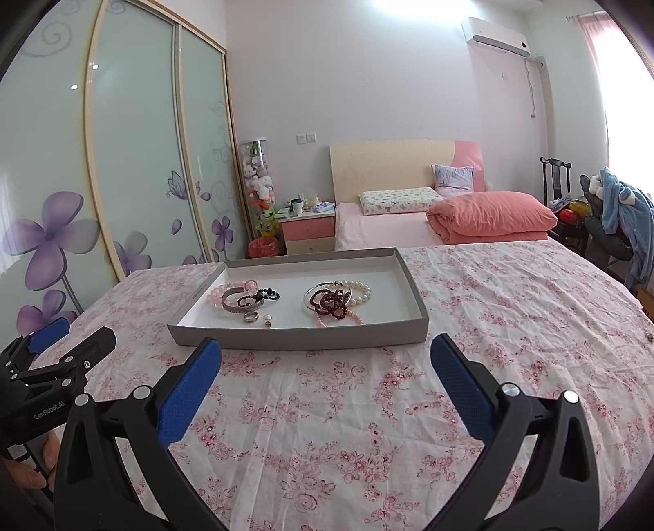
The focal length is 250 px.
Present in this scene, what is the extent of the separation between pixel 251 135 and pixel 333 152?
800 mm

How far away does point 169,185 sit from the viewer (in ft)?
4.09

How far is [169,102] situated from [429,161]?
213.7 cm

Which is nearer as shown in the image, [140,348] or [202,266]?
[140,348]

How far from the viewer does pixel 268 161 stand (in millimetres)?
2169

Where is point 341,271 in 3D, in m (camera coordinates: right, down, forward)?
(0.027, 0.010, 0.434)

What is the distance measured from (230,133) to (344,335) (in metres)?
2.35

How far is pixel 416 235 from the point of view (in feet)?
4.58

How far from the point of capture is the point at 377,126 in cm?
200.0

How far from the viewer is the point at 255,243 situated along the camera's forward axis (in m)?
2.16

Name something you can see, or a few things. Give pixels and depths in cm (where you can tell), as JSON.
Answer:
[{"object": "shallow grey tray", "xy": [294, 337], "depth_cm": 26.1}, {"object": "silver cuff", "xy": [239, 300], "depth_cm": 36.2}, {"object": "pearl earring", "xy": [268, 319], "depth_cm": 33.2}, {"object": "dark red bead strand", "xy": [333, 304]}]

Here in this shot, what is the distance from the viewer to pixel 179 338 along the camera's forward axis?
0.28 metres

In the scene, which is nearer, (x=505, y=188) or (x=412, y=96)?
(x=412, y=96)

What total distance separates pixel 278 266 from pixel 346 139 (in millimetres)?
1987

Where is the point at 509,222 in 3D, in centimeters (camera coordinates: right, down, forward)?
(91.2, -21.1, 100.1)

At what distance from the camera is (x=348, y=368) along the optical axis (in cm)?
24.2

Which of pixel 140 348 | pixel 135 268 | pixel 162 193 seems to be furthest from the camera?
pixel 162 193

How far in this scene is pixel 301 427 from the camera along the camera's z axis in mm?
182
